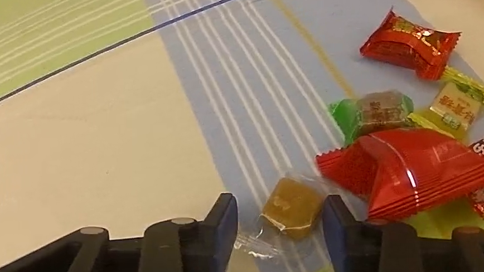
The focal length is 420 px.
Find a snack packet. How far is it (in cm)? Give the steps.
Location: (399, 42)
Edges: (374, 30), (448, 58)
Apparent size = √((448 - 374)² + (58 - 30)²) = 79 px
Actual size ≈ 4.2 cm
Depth = focal length · actual size / apparent size = 420 · 4.2 / 79 = 22.3 cm
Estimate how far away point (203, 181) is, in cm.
18.5
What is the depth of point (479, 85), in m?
0.20
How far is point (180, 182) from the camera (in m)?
0.19
